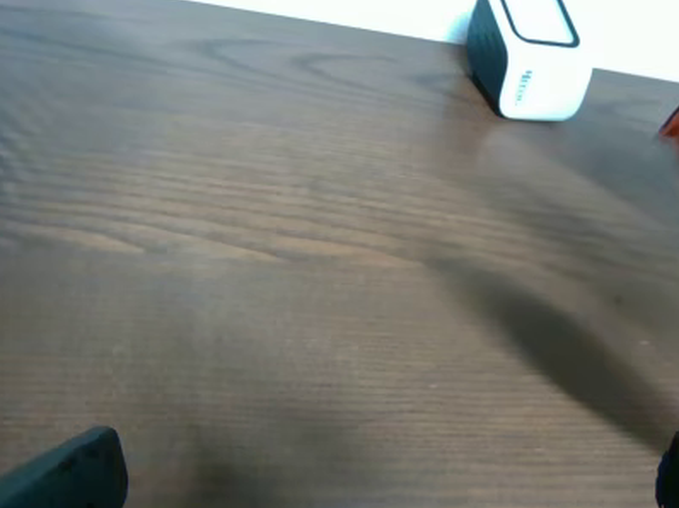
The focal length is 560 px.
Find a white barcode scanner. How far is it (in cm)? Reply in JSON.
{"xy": [524, 45], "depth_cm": 46.6}
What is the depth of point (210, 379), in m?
0.257
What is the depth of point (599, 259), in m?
0.387
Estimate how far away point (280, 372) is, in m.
0.268
